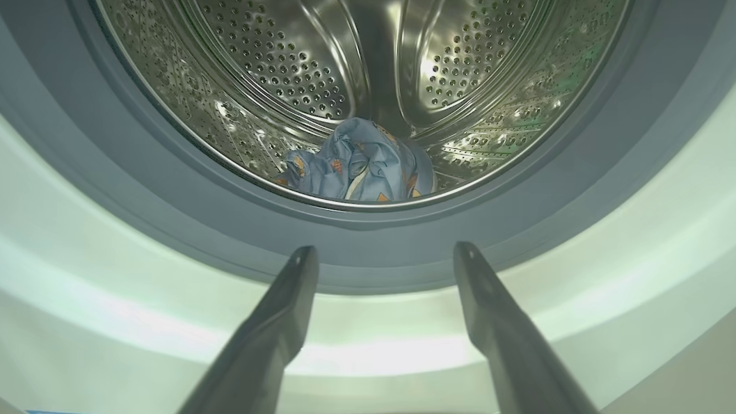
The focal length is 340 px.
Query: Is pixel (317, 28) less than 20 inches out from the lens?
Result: yes
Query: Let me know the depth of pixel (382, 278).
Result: I'd estimate 227 millimetres.
